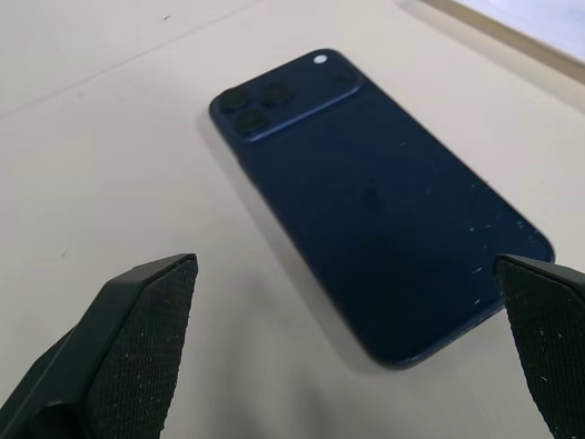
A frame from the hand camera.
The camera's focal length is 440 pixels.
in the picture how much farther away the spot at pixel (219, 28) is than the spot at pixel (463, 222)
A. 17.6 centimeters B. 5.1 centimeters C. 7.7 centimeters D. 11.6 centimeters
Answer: D
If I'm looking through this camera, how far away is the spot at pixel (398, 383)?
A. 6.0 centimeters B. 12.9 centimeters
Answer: B
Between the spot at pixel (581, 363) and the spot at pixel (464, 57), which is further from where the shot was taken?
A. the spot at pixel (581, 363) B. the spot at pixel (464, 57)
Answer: B
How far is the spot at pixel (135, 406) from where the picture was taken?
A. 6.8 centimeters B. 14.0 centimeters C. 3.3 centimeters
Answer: A
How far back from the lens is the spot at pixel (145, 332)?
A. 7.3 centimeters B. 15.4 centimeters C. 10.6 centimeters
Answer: A
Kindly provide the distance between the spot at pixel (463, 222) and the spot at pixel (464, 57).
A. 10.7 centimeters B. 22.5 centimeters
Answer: A
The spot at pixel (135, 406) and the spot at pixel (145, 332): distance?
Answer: 1.2 centimeters.
